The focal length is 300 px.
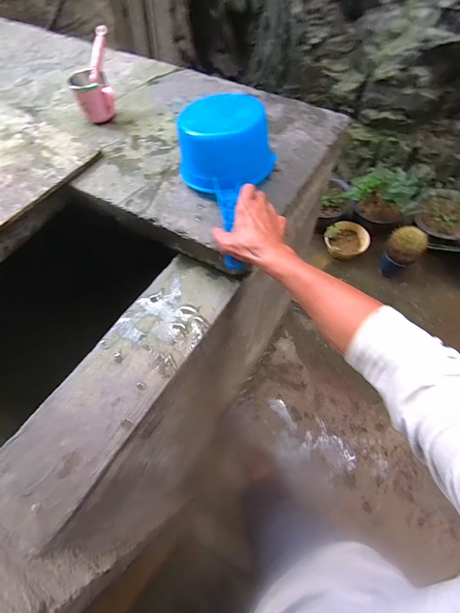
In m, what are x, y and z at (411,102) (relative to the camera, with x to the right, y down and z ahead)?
(0.899, -1.016, 1.472)

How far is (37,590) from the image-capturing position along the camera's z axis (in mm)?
320

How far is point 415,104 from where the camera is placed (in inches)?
58.08

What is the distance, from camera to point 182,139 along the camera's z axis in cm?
52.5

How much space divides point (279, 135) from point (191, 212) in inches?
10.95

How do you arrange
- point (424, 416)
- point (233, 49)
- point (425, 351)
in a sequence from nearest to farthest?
point (424, 416)
point (425, 351)
point (233, 49)

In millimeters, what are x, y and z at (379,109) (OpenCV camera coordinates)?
(779, -1029, 1547)

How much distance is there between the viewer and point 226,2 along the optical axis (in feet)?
4.995

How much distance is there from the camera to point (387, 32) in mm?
1326

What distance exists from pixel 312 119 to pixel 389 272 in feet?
3.891

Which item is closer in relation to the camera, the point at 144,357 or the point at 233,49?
the point at 144,357

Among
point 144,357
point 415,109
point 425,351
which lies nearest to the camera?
point 425,351

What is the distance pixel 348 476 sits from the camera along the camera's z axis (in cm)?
119.1

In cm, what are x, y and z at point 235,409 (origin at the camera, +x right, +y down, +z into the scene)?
(2.6, 45.2, 129.6)

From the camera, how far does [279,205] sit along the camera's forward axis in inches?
22.00

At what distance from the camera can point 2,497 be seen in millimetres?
398

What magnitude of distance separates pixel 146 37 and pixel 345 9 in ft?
3.187

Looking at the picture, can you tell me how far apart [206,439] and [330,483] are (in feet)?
1.717

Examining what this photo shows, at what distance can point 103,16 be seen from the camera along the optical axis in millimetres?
1600

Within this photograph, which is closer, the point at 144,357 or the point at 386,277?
the point at 144,357

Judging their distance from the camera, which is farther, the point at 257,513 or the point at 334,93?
the point at 334,93

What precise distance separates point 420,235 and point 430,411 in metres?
1.459

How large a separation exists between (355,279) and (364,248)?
180mm
